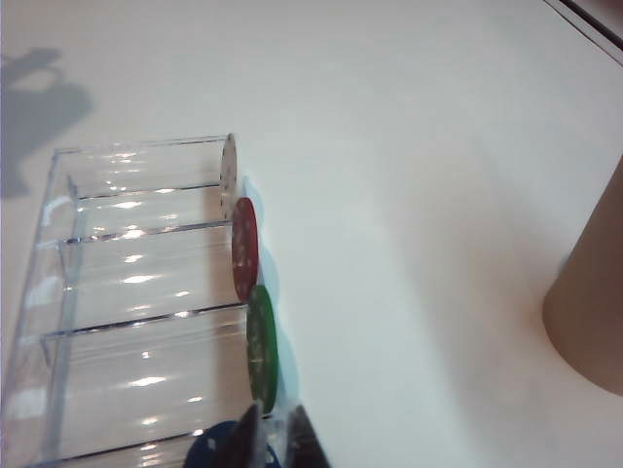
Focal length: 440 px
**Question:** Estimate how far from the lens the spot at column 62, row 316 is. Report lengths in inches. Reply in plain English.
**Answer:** The spot at column 62, row 316 appears at a camera distance of 6 inches.

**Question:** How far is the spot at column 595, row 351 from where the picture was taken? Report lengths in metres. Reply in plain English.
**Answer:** Seen from the camera, the spot at column 595, row 351 lies at a depth of 0.16 metres.

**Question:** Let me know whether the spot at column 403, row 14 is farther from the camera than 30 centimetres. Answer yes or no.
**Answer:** Yes

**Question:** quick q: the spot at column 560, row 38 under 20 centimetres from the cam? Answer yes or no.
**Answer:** No

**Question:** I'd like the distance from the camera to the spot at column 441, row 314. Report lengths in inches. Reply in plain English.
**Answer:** Measured from the camera, the spot at column 441, row 314 is 7 inches away.

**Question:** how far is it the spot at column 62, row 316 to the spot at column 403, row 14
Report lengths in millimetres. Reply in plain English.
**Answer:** The actual distance between the spot at column 62, row 316 and the spot at column 403, row 14 is close to 343 millimetres.

